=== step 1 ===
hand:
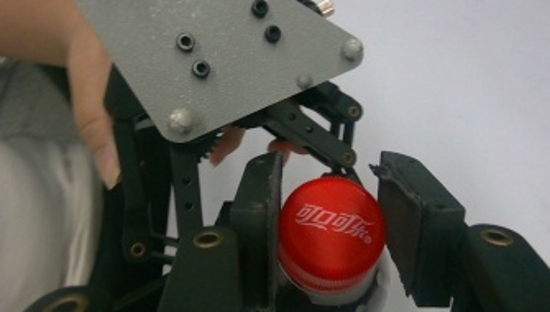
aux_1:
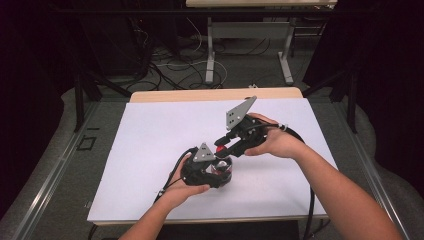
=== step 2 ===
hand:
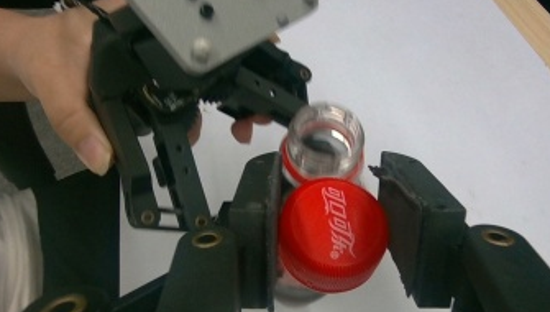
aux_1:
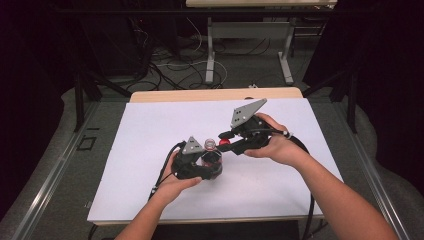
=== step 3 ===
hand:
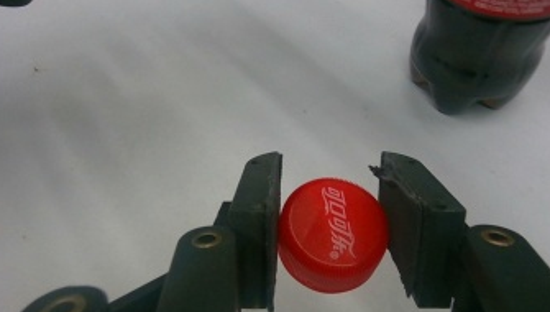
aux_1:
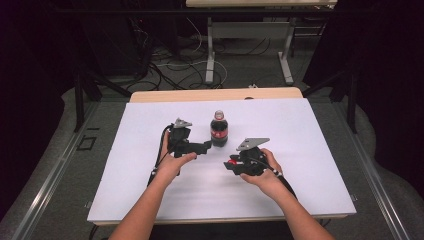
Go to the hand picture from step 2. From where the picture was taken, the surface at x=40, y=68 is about 16.8 cm away.
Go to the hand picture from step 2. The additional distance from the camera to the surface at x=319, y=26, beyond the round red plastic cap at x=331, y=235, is 36.4 cm.
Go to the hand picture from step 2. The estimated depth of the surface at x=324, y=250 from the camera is 8.2 cm.
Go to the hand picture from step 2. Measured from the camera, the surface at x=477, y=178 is 33.1 cm away.
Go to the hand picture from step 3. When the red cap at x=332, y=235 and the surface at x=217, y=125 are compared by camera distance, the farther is the surface at x=217, y=125.
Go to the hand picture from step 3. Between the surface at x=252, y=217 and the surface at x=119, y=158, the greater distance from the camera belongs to the surface at x=119, y=158.
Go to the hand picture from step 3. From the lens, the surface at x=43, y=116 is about 24.0 cm away.
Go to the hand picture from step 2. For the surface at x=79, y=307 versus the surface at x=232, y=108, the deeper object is the surface at x=232, y=108.
